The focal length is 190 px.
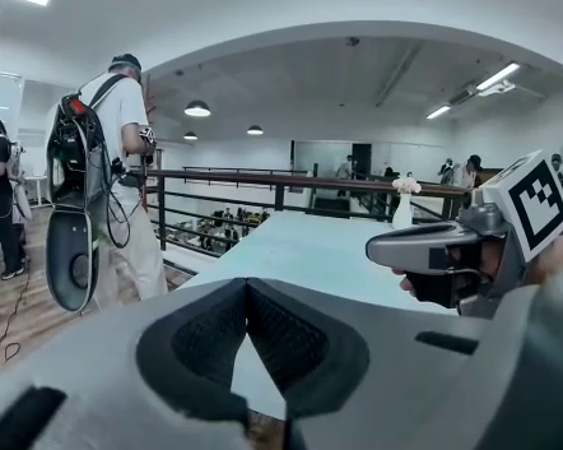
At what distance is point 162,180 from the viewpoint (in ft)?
5.558

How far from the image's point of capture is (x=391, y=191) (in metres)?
1.189

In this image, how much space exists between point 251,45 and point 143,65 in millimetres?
1357

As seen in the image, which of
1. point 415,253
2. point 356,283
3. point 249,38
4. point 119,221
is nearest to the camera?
point 415,253

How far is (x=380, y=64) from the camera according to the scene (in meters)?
3.171

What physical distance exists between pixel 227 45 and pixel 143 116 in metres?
1.196

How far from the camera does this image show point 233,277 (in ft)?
1.710

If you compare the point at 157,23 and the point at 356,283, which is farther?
the point at 157,23

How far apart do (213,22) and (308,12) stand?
887 millimetres

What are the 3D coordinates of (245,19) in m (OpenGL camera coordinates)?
(-0.216, 1.667, -1.015)

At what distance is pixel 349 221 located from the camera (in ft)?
3.841

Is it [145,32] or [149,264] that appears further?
[145,32]

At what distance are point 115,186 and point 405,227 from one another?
4.833 feet

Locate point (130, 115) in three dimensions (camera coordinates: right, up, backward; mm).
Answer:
(-633, 450, -568)

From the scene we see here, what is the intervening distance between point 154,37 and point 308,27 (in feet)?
5.862

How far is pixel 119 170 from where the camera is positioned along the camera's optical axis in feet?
2.023

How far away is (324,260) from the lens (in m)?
0.669

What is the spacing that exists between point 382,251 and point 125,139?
944 mm

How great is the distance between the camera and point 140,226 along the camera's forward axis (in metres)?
0.817

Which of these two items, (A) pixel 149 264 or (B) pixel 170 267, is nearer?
(A) pixel 149 264

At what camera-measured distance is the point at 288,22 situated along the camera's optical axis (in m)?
0.967

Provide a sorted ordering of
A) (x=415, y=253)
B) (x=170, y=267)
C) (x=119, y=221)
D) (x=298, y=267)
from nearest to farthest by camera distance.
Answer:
1. (x=415, y=253)
2. (x=298, y=267)
3. (x=119, y=221)
4. (x=170, y=267)

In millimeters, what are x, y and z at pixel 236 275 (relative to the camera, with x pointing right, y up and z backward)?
(-122, -145, -529)
